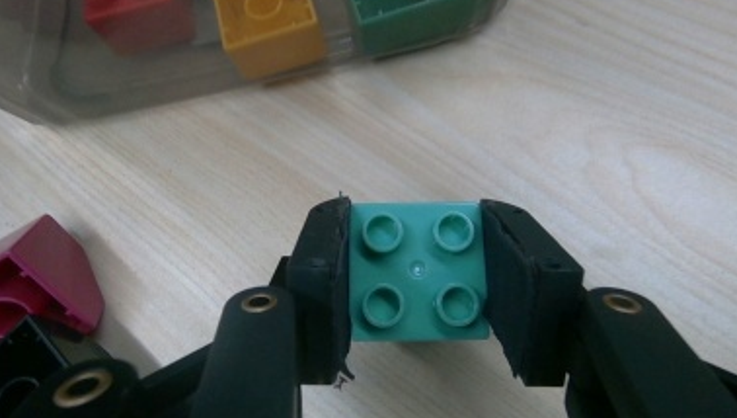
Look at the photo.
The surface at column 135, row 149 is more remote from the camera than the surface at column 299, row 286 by 8.6 cm.
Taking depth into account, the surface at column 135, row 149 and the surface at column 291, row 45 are 7.1 cm apart.
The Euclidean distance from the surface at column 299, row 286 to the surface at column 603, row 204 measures 10.7 cm.
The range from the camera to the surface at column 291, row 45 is 14.2 cm.
